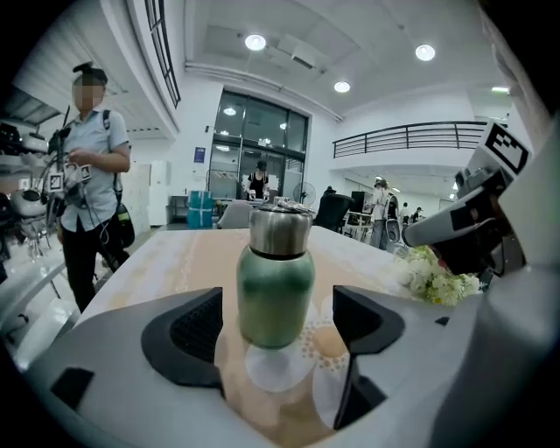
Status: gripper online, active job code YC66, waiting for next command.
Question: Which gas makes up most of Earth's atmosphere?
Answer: Nitrogen

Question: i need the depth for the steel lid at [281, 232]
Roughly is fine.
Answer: 0.1 m

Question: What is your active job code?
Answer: YC66

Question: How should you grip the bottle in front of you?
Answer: Close the jaws gently around the middle of its body and keep it upright while lifting.

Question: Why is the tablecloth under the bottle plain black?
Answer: It isn't; it's pale orange and white with flowers.

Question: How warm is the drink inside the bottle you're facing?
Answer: I can't tell the temperature of anything inside the bottle from what I see.

